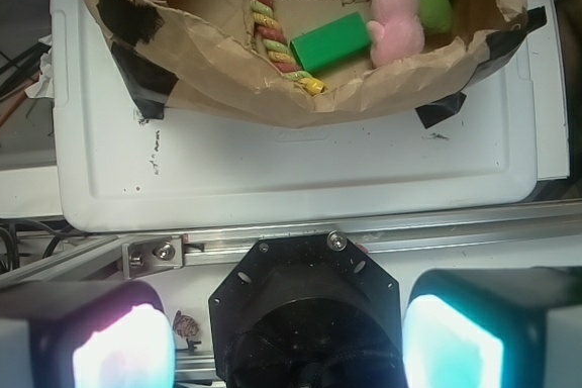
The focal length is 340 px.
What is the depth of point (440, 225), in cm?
29.1
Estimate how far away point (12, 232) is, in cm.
28.8
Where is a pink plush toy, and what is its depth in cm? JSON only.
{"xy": [395, 28], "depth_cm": 24.1}
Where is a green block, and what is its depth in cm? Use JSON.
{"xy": [342, 38], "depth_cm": 27.2}
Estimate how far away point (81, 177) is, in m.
0.285
